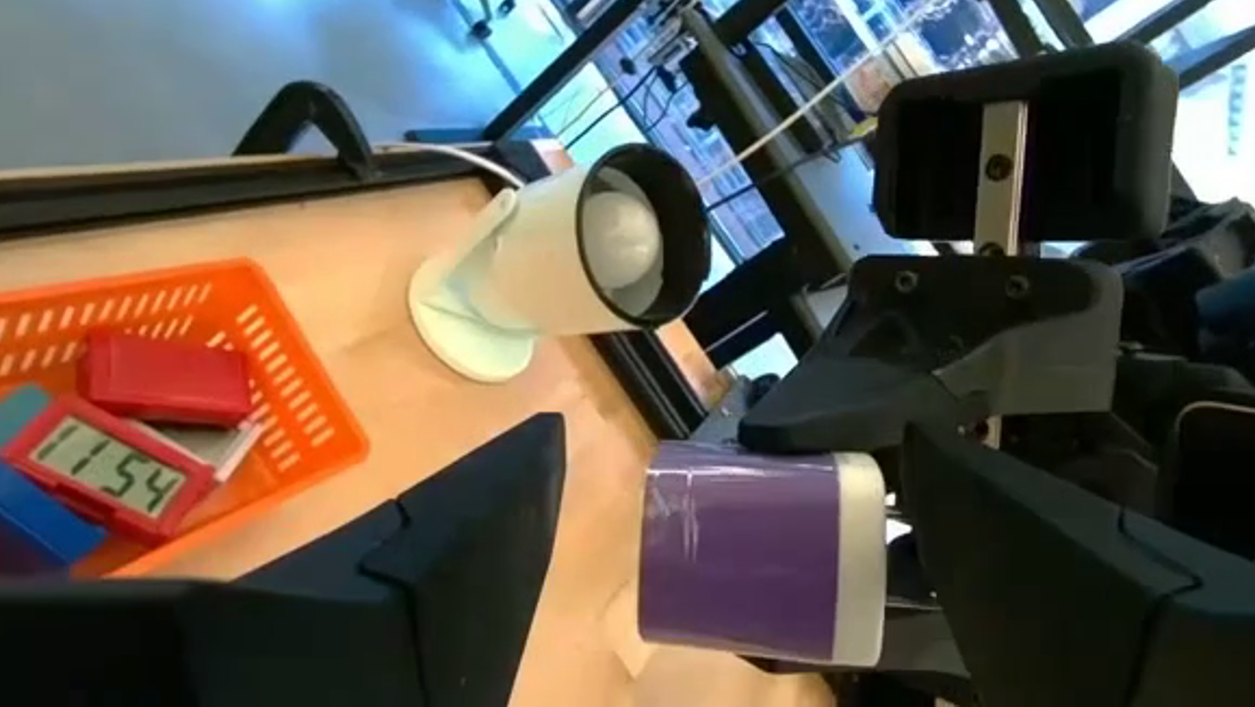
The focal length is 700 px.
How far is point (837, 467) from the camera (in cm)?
10.3
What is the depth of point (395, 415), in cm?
42.6
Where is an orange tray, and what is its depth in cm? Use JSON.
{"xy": [213, 304], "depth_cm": 33.5}
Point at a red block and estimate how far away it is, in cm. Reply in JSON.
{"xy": [154, 380], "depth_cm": 29.5}
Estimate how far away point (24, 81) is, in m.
1.261
